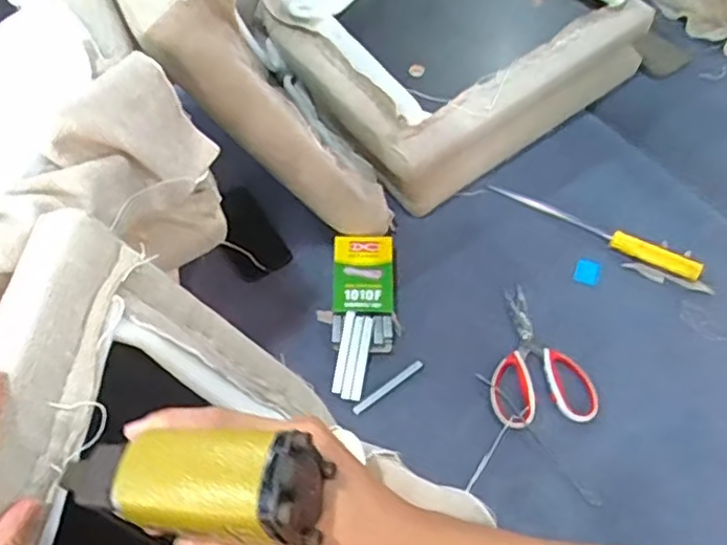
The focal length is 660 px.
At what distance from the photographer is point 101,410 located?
14.84 inches

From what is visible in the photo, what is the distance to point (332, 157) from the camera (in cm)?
75.0

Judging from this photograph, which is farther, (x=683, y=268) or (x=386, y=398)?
(x=683, y=268)

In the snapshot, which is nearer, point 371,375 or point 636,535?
point 636,535

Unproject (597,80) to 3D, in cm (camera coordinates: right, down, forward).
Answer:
(34.2, -28.2, 99.6)

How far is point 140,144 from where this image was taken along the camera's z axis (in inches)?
19.37

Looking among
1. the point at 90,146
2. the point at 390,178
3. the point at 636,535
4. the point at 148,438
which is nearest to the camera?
the point at 148,438

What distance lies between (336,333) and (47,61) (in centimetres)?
44.5

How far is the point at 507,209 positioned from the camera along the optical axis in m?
0.935

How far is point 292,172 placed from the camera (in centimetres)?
71.0

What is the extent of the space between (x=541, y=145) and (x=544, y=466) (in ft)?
1.485

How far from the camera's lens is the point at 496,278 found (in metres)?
0.868

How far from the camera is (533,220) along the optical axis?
0.931m

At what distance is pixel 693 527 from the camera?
0.710 meters

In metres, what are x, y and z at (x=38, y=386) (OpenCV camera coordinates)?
(-0.178, 0.062, 0.354)

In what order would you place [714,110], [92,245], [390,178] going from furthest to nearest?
[714,110] → [390,178] → [92,245]

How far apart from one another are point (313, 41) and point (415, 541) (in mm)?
745

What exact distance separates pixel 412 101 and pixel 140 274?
50.8cm

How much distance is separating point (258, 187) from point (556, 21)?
0.469 m

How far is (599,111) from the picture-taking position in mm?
1022

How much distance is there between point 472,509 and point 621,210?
504 mm

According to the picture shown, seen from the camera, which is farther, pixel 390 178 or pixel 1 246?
pixel 390 178

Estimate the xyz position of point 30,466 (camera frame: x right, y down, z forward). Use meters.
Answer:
(-0.177, 0.104, 0.345)
